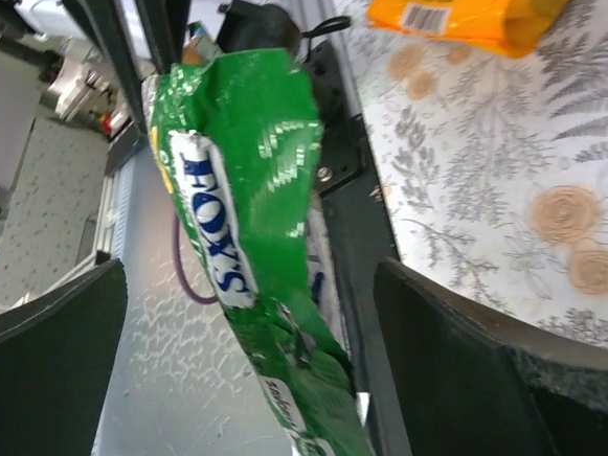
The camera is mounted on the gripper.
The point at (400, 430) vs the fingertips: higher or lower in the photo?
lower
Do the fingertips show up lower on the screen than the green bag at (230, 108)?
yes
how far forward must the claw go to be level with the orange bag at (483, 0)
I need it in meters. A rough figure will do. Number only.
0.23
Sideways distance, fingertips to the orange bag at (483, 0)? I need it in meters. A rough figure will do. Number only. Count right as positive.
0.16
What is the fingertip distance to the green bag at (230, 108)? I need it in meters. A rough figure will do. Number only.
0.07
